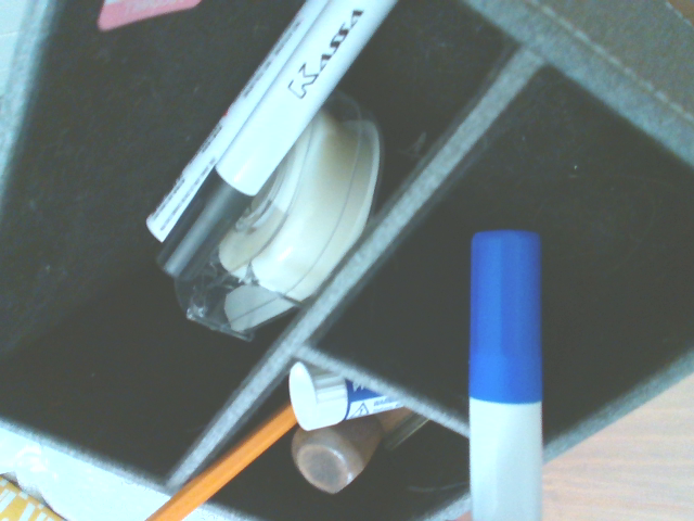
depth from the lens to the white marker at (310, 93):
17.7 centimeters.
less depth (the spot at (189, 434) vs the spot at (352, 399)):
The spot at (352, 399).
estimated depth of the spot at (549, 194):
20.5 centimeters.
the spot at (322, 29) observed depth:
17.1 centimeters.
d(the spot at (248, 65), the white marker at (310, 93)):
2.4 centimeters.
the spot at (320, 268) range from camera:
18.1 centimeters.
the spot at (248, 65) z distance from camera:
18.9 centimeters.
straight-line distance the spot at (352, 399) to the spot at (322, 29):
9.8 centimeters.
